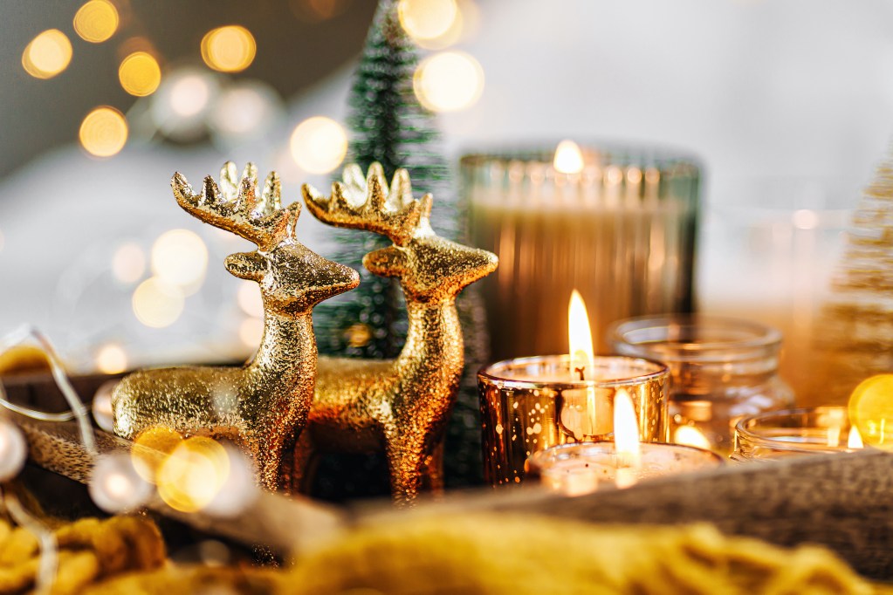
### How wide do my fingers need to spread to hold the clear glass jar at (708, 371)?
About 62 mm

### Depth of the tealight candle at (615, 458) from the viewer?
About 378 mm

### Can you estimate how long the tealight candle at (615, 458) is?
About 50 mm

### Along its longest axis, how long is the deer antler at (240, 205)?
About 36 mm

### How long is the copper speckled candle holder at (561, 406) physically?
About 53 mm

